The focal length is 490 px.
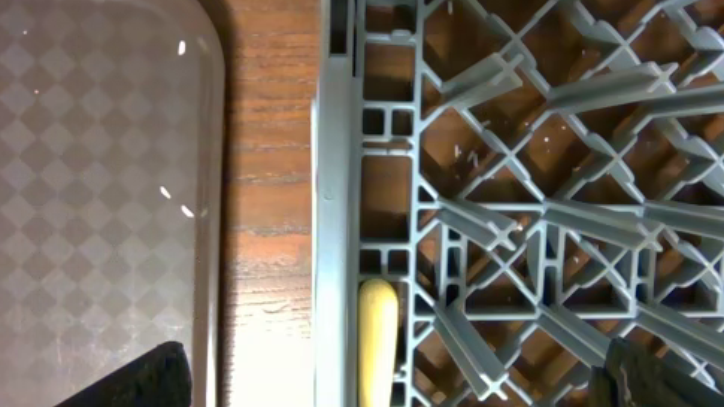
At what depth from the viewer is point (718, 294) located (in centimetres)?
24.0

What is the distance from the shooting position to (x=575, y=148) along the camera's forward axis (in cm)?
24.3

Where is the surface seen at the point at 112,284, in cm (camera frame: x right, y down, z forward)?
(-12.2, 4.0, 24.2)

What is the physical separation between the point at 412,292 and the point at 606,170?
0.113m

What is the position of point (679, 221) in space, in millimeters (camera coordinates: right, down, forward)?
(145, 8, 212)

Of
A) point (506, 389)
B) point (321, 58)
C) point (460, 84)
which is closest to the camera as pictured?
point (321, 58)

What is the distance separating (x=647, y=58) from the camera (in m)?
0.237

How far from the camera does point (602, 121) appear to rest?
0.238 m

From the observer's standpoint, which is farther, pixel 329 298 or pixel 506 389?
pixel 506 389

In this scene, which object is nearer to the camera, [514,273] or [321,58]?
[321,58]

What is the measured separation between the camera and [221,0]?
235 millimetres

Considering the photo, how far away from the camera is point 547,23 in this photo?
23.4 centimetres

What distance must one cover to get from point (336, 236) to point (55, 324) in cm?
18.0

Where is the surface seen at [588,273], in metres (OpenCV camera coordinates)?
(0.112, 0.035, 0.233)

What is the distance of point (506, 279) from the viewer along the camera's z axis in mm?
240

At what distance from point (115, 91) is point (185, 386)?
187 mm

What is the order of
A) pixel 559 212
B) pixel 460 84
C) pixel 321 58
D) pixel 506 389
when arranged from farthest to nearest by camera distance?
pixel 506 389
pixel 559 212
pixel 460 84
pixel 321 58

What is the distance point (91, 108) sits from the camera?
0.770 ft

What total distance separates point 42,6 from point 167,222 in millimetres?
114

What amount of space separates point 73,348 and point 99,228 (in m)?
0.061

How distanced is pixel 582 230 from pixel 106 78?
227 millimetres

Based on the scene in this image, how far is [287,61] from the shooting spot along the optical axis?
238mm

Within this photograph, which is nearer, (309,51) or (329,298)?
(329,298)
